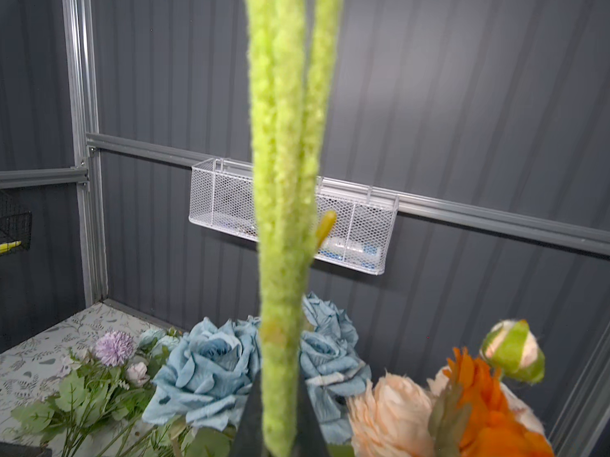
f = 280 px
nearest pick (the surface at (150,204), the surface at (576,291)):
surface at (576,291)
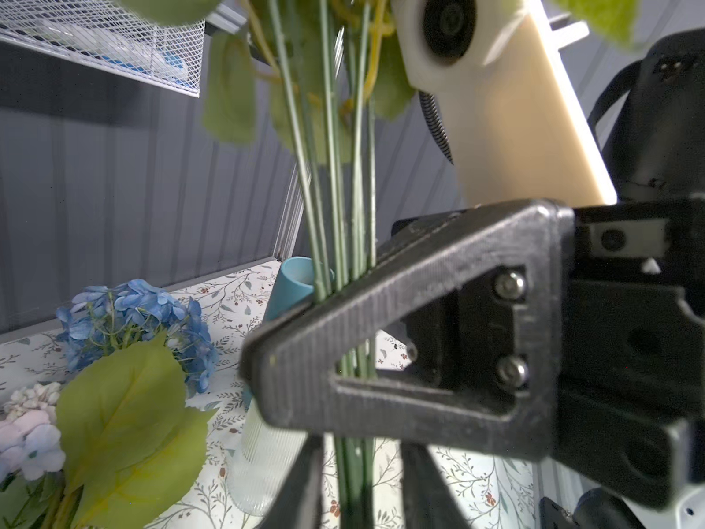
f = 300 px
nearest pick (the surface at (625,169), the surface at (253,184)):
surface at (625,169)
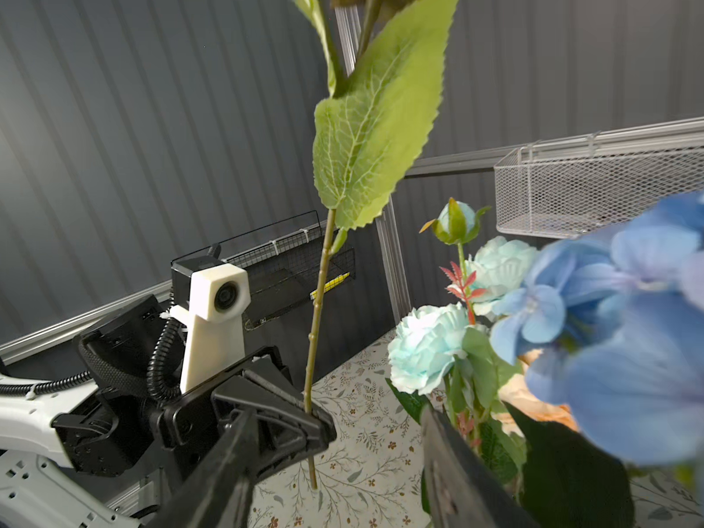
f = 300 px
nearest pick (the surface at (526,20), the surface at (352,350)):
surface at (526,20)
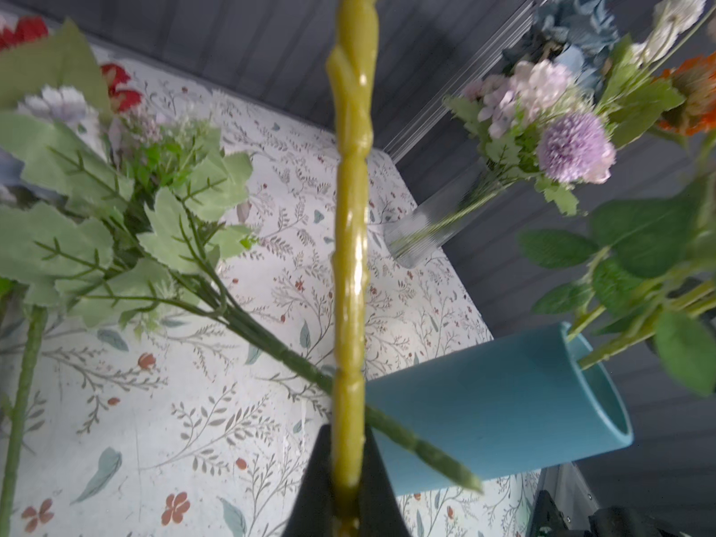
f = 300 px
nearest pick (the surface at (466,498), the surface at (562,245)):
surface at (562,245)
